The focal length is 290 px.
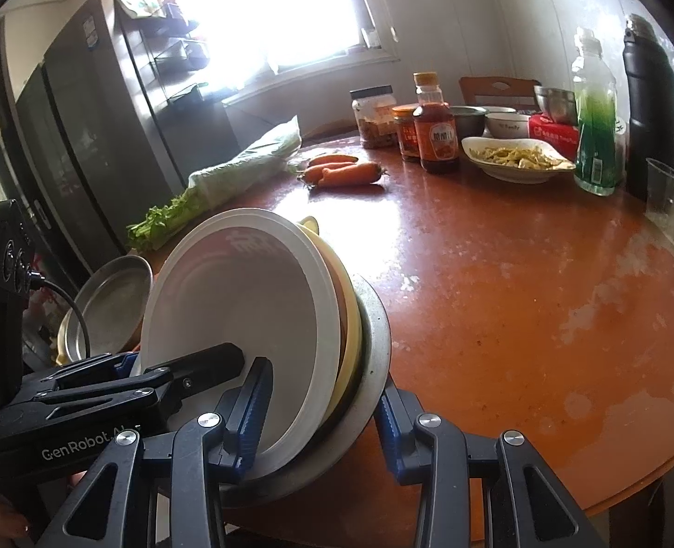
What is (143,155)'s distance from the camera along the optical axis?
79.0 cm

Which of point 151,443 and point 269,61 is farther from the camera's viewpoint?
point 269,61

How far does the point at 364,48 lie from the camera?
1.085 m

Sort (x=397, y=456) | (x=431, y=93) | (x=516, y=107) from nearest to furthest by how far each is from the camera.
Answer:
(x=397, y=456), (x=431, y=93), (x=516, y=107)

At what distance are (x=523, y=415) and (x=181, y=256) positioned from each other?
194 millimetres

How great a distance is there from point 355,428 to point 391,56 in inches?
59.34

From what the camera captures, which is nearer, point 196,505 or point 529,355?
point 196,505

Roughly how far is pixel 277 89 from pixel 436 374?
150.4 cm

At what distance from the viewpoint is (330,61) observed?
3.663 ft

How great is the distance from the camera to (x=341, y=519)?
98 mm

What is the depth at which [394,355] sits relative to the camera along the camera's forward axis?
0.171m

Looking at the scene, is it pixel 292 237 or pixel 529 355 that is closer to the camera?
pixel 292 237

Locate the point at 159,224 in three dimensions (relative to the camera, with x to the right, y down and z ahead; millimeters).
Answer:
(-289, -85, 401)

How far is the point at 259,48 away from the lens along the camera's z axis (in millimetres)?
1115

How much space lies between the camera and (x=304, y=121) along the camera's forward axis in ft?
4.335

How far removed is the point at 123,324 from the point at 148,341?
0.169m

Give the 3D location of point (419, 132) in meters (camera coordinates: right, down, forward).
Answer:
(0.122, -0.207, 0.370)

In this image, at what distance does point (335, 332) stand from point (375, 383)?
0.025 metres

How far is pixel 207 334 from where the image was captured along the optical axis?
5.41 inches

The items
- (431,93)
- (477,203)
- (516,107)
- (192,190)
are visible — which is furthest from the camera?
(516,107)

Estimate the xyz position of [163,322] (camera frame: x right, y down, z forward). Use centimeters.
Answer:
(-8.7, 2.3, 12.4)

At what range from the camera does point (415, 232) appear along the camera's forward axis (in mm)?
276

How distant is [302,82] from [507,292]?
142.9 centimetres
